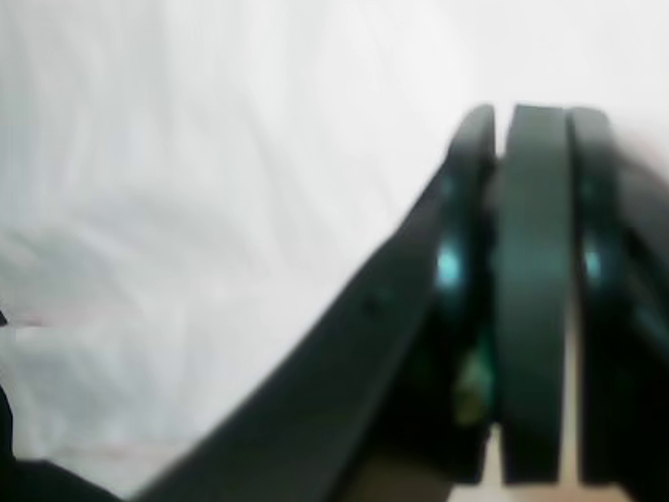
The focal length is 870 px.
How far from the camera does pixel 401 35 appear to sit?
7.69 inches

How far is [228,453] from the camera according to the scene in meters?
0.072

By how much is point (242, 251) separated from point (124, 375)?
0.113 m

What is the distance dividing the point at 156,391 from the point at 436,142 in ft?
0.613

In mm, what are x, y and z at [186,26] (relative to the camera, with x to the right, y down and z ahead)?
(-40, -65, 271)

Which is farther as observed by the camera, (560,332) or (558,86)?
(558,86)

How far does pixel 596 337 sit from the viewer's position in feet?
0.295

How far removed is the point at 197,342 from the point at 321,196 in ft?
0.315

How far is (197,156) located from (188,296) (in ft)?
0.169

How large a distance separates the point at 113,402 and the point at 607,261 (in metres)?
0.313

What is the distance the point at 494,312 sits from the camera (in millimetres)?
91

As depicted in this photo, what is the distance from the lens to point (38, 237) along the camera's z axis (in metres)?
0.390

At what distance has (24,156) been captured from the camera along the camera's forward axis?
400 mm

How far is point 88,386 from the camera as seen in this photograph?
0.392 metres

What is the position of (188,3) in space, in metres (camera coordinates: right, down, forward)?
(-0.040, -0.071, 0.268)

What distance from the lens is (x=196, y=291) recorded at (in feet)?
0.994

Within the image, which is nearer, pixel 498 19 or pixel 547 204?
pixel 547 204

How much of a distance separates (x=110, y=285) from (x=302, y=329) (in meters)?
0.125

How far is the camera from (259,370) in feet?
0.916

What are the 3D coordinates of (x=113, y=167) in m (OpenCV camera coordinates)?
(-0.073, -0.029, 0.331)
